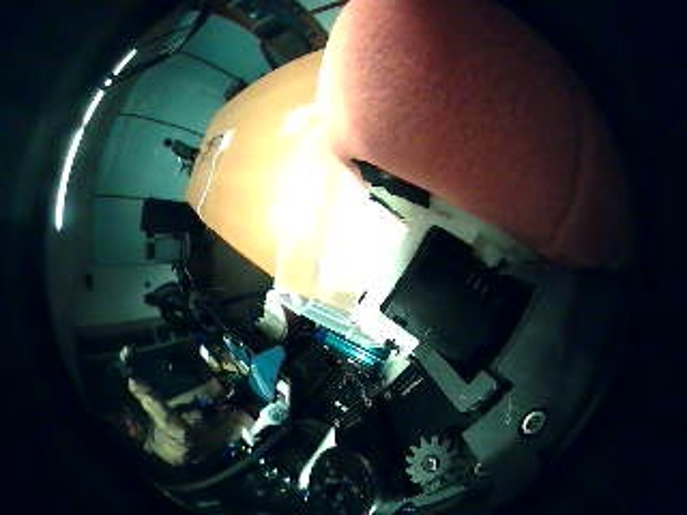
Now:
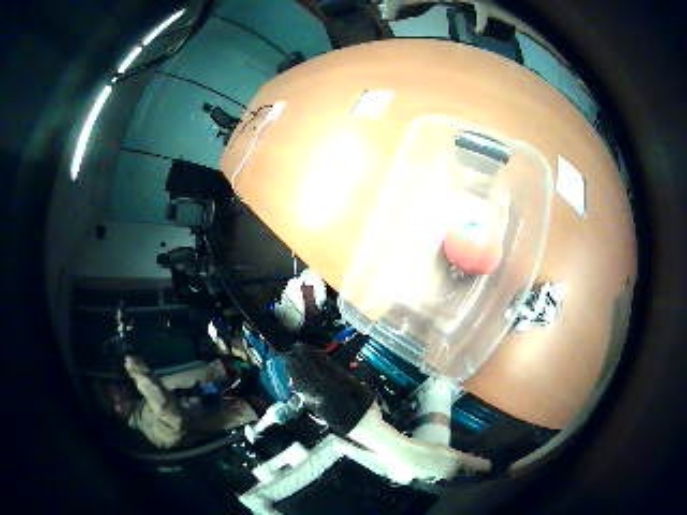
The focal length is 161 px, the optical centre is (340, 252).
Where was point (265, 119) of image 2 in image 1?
[218, 149]
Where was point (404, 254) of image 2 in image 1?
[336, 244]
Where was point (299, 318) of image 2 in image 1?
[281, 328]
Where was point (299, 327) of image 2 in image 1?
[283, 336]
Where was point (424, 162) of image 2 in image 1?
[330, 163]
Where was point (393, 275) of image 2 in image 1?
[331, 264]
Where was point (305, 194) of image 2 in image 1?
[256, 211]
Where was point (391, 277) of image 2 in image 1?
[330, 267]
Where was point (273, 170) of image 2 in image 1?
[230, 196]
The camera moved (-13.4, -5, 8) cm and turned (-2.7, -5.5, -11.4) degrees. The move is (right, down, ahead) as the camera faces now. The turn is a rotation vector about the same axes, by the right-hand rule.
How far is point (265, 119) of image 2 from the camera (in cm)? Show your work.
Same point in image 1: (218, 149)
Lens distortion: too large to triangulate
Depth ≈ 94.2 cm
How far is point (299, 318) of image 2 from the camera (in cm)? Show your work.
Same point in image 1: (281, 328)
Lens distortion: too large to triangulate
Depth ≈ 112.6 cm
